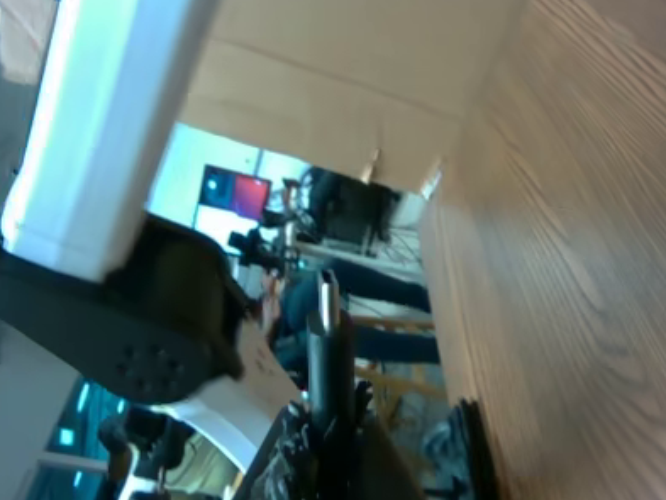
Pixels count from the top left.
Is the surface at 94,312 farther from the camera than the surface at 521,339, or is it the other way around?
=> The surface at 521,339 is further.
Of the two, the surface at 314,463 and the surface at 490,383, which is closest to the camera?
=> The surface at 314,463.
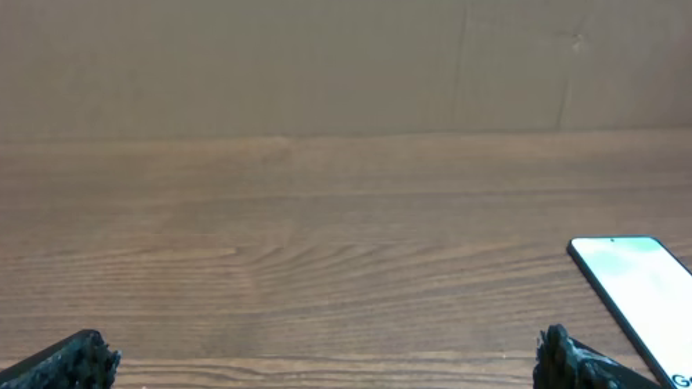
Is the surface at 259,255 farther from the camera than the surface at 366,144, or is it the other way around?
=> The surface at 366,144 is further.
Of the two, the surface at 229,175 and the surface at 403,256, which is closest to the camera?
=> The surface at 403,256.
